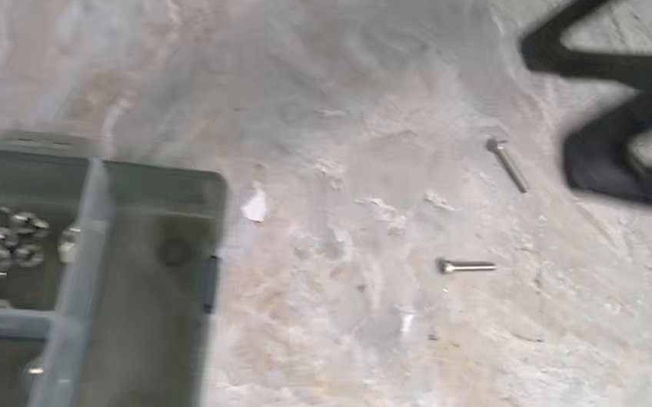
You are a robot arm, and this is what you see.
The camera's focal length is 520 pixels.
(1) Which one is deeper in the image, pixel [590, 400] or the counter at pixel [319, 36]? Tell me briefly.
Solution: The counter at pixel [319, 36], by depth.
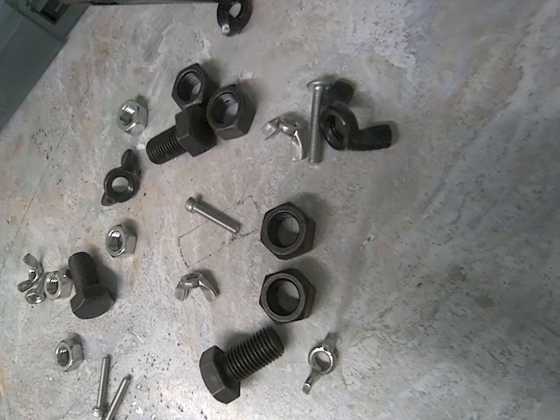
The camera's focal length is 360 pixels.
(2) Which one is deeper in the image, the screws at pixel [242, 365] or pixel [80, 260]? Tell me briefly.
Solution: Pixel [80, 260], by depth.
